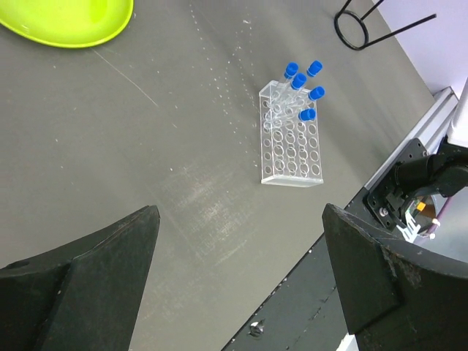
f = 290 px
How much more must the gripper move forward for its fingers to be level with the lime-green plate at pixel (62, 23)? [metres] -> roughly 0.239 m
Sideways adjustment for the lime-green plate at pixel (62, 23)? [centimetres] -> left: 19.2 cm
